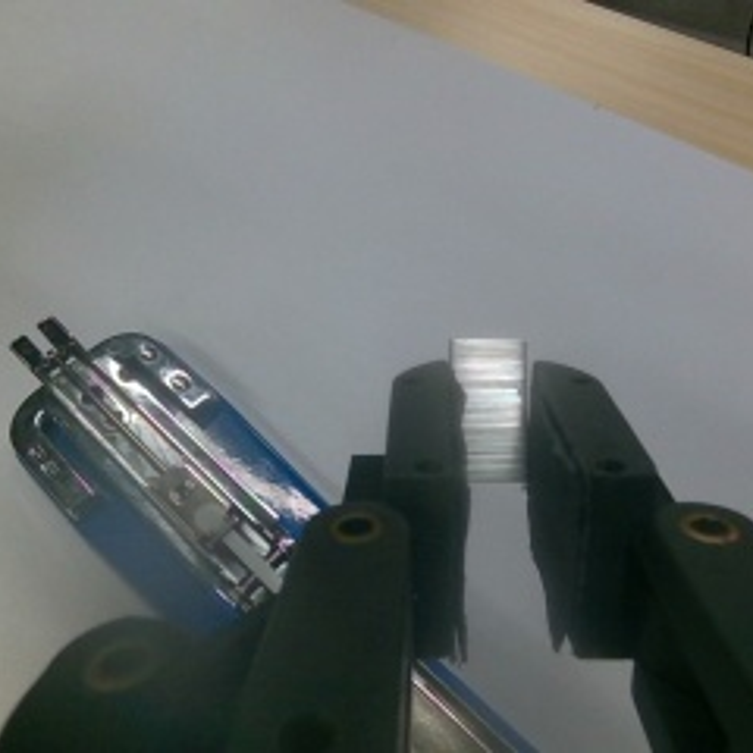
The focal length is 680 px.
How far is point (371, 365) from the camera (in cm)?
23.1
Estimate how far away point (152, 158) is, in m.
0.299
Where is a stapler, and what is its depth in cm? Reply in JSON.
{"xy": [142, 456], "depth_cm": 18.6}
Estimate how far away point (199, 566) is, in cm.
17.3
